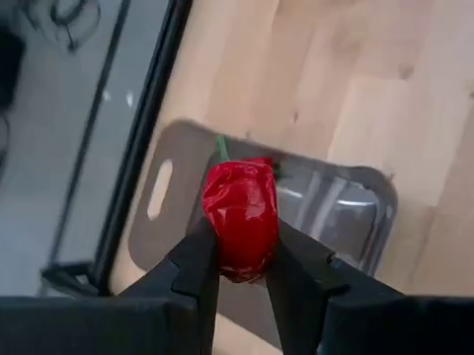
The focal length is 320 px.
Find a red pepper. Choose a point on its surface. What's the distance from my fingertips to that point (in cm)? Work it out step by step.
Where the fingertips would meet: pixel (240, 237), depth ≈ 11.0 cm
Red pepper: pixel (240, 187), depth ≈ 8.6 cm
Ahead = object depth - fingertip depth = 8.6 - 11.0 = -2.4 cm
Right of the fingertips ≈ -0.2 cm
Down from the fingertips ≈ -1.7 cm
Straight-line distance = sqrt(ahead^2 + right^2 + down^2) = sqrt((-2.4)^2 + (-0.2)^2 + (-1.7)^2) = 2.9 cm
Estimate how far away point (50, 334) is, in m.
0.036
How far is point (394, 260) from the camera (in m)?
0.261
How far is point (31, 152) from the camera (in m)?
1.902
